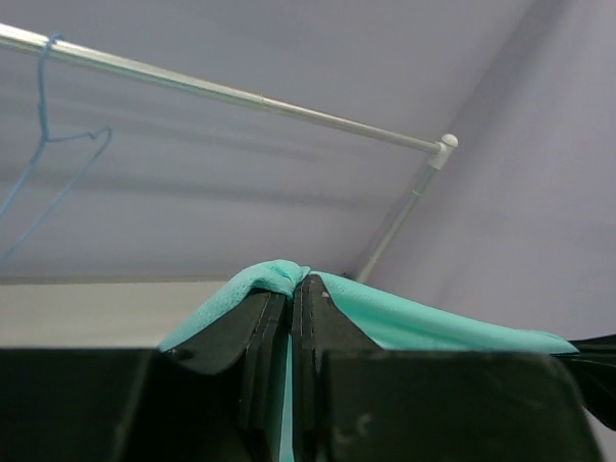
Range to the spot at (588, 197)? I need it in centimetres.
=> Maybe 76.1 centimetres.
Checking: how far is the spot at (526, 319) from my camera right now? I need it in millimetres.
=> 842 millimetres.
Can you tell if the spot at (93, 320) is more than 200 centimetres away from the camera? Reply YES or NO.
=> NO.
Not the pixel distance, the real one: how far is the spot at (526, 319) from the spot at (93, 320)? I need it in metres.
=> That's roughly 0.876 metres.
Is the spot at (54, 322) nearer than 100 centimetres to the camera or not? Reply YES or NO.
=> YES.
